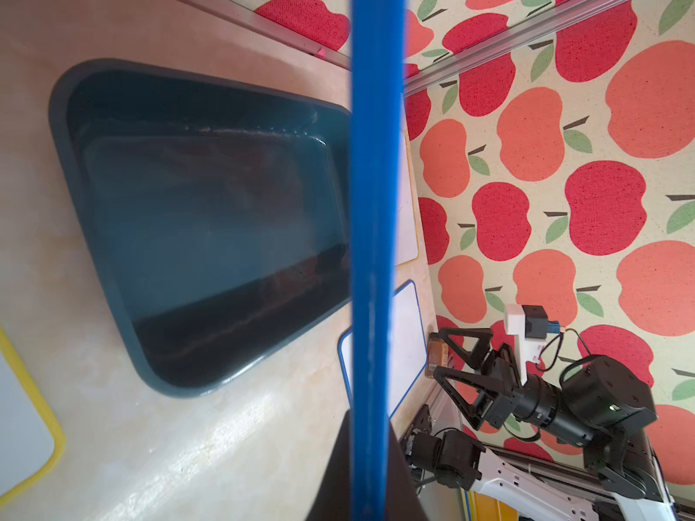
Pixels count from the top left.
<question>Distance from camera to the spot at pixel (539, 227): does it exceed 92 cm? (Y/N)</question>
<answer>N</answer>
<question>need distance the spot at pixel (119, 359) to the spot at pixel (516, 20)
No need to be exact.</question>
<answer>Somewhere around 82 cm.</answer>
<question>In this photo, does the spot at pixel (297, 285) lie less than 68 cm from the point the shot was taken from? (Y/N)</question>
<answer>Y</answer>
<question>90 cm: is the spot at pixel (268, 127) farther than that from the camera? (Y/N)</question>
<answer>N</answer>
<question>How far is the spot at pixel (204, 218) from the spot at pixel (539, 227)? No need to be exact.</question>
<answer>69 cm</answer>
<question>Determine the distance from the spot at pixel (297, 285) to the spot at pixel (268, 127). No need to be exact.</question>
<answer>About 20 cm, straight-line.</answer>
